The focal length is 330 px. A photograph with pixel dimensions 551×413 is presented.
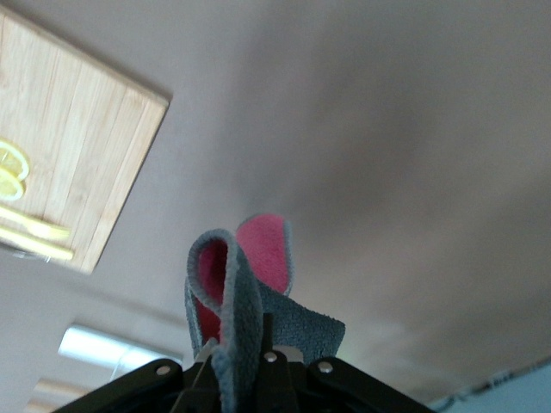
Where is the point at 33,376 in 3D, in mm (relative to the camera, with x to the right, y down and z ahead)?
(-595, 411, 804)

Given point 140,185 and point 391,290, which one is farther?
point 391,290

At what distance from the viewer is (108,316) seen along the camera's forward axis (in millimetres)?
625

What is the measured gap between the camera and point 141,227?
477 millimetres

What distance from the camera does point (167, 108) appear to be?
1.186ft

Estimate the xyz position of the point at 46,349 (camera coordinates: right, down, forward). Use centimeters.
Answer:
(-50.3, 30.9, 71.7)

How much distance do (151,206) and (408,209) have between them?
1.130ft

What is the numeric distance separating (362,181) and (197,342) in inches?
11.54

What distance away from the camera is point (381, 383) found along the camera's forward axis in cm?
10.1

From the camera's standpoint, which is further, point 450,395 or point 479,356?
point 450,395

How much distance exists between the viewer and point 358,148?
38.8 cm

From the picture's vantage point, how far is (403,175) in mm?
408

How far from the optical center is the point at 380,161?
397mm

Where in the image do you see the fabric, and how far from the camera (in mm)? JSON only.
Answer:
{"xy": [245, 301], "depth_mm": 128}

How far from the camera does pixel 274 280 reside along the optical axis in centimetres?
24.2

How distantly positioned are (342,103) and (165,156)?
0.216 metres

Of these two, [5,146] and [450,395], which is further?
[450,395]

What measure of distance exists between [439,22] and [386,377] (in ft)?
2.341
